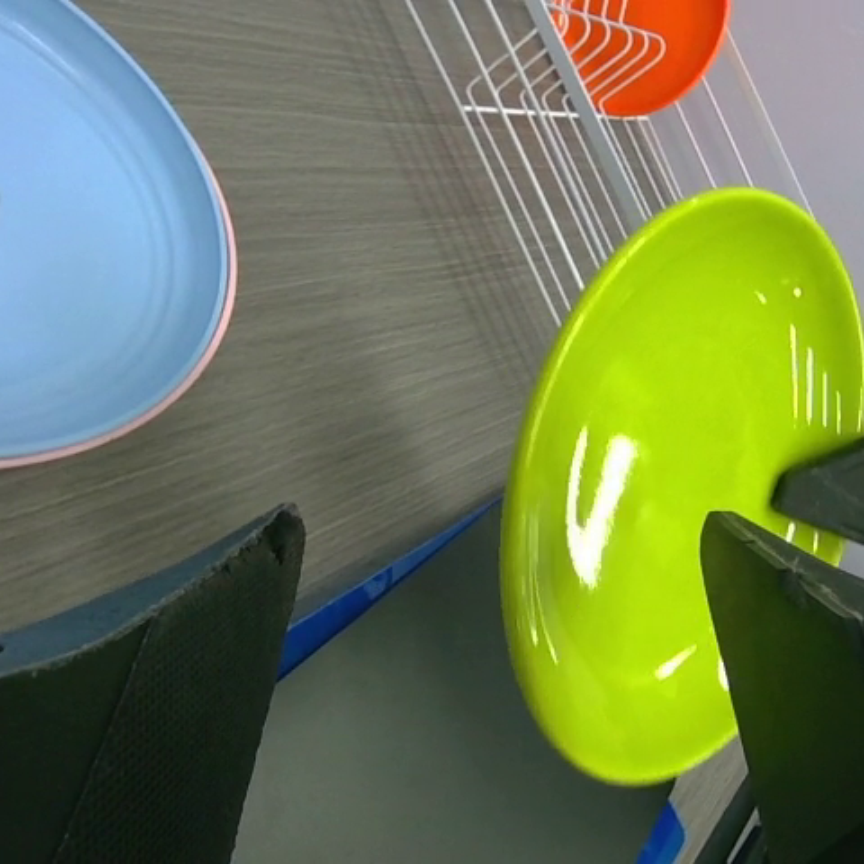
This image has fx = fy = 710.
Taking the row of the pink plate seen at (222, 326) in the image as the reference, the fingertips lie below it.
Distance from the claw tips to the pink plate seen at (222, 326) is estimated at 0.189 meters.
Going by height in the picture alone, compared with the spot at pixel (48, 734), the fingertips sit higher.
